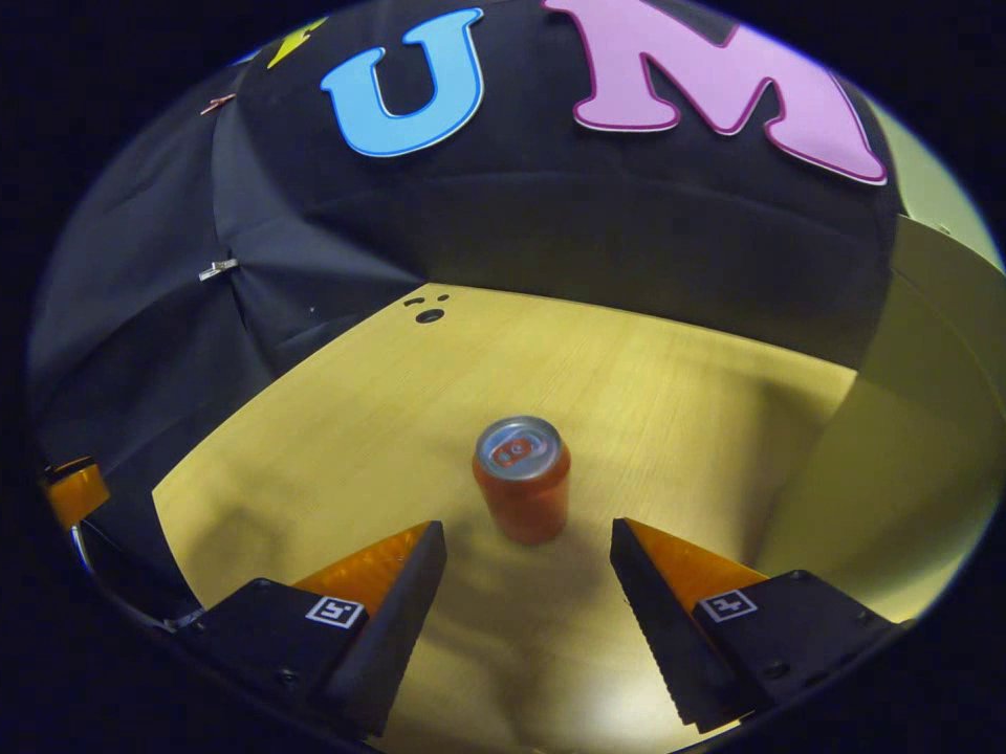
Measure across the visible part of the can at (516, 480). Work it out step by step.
Physical span ≈ 5.3 cm
Edge pixels: (477, 480), (567, 480)
Span in pixels = 567 − 477 = 90 px
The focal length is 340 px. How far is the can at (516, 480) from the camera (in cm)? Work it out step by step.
Distance = focal length × physical span ÷ span in pixels = 340 × 5.3 ÷ 90 = 20.0 cm
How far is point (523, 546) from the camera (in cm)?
24.7
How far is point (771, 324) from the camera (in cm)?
37.9
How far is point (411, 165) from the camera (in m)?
0.391
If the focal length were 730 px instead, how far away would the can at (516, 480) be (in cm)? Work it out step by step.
Distance = focal length × physical span ÷ span in pixels = 730 × 5.3 ÷ 90 = 43.0 cm
